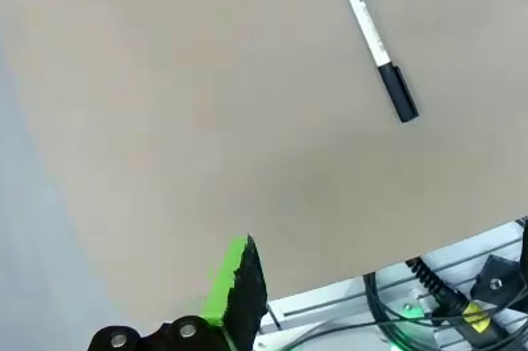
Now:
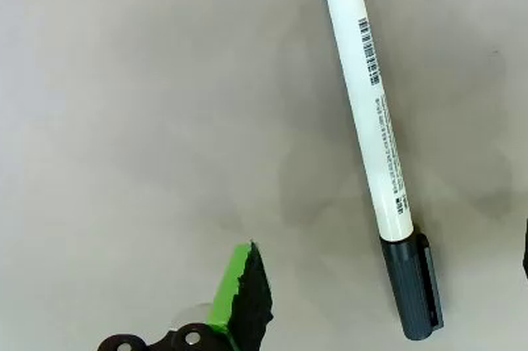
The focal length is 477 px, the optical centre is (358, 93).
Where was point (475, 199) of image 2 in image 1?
[414, 44]
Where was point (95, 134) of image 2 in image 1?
[251, 56]
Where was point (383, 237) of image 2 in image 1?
[379, 65]
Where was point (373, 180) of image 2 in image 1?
[369, 41]
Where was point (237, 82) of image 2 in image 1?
[311, 16]
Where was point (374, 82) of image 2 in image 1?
[361, 2]
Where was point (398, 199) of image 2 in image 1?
[381, 46]
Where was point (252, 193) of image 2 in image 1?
[323, 64]
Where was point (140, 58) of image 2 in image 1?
[271, 16]
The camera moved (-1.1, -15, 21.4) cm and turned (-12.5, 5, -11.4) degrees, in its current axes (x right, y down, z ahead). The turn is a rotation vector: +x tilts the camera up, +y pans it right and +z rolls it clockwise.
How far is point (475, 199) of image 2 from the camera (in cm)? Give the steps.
Match in image 1: (414, 44)
Lens distortion: too large to triangulate
Depth by eye ≈ 15.5 cm
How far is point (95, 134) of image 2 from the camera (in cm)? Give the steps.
Match in image 1: (251, 56)
Lens distortion: too large to triangulate
Depth by eye ≈ 15.5 cm
